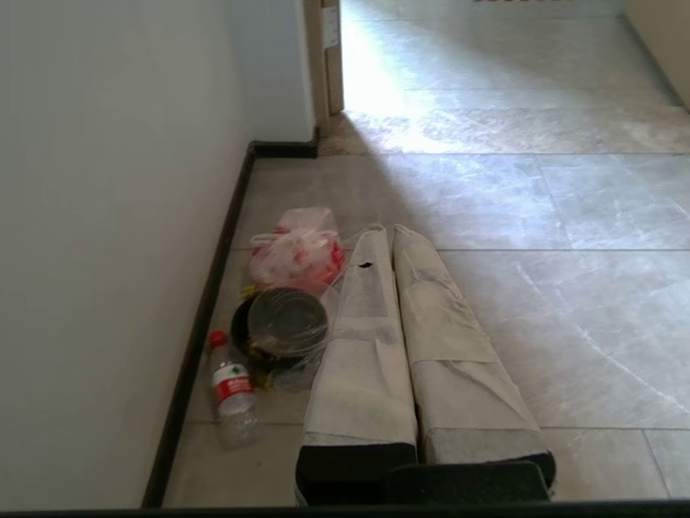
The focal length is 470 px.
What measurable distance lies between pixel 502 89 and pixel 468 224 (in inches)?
27.23

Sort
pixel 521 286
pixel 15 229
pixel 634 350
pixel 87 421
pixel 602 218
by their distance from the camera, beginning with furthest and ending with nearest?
pixel 602 218 → pixel 521 286 → pixel 634 350 → pixel 87 421 → pixel 15 229

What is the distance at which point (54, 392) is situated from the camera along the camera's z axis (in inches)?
18.98

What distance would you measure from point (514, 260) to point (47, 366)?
875mm

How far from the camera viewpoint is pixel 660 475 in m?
0.70

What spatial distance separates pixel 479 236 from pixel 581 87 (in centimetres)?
83.4

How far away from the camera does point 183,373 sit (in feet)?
2.69

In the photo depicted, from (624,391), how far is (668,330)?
180 millimetres

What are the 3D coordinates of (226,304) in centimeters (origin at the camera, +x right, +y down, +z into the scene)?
(-24.6, 9.5, 97.1)

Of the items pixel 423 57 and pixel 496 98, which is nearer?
pixel 496 98

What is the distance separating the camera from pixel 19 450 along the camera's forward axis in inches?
17.07

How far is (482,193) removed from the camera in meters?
1.18

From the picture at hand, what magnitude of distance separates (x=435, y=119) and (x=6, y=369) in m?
1.29

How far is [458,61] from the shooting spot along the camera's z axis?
1.71 m

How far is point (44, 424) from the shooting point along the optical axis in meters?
0.47

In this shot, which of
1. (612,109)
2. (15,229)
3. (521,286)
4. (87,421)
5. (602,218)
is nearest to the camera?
(15,229)

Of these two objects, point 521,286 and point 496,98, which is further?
point 496,98

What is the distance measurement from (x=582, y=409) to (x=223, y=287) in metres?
0.72

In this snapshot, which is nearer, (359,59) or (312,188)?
(312,188)

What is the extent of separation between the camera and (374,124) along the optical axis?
1431 mm

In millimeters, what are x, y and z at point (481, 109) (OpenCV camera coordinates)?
(429, -467, 1467)

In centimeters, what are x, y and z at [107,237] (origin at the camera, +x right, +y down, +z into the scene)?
(-29.6, -2.7, 58.4)

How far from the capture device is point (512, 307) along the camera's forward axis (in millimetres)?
932
